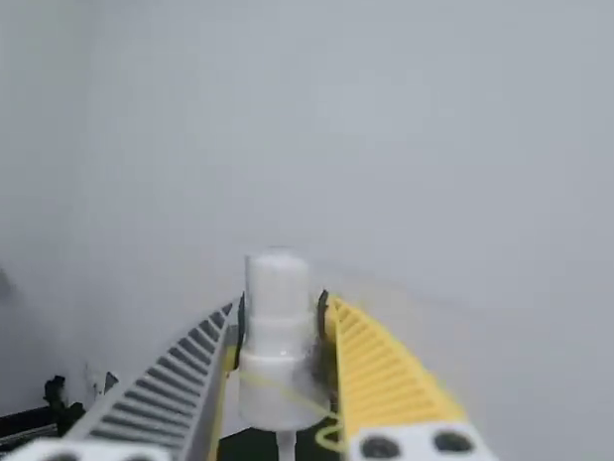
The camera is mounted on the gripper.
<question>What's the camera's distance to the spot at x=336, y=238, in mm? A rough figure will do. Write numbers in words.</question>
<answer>four hundred ninety-three millimetres</answer>
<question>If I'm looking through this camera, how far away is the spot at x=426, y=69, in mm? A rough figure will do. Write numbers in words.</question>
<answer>four hundred thirty-one millimetres</answer>
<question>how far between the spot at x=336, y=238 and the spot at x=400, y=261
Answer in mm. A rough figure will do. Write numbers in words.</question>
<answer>seventy-seven millimetres</answer>
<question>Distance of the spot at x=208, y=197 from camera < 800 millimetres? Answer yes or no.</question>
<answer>yes</answer>
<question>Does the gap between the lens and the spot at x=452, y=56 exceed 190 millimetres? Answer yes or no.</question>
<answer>yes</answer>
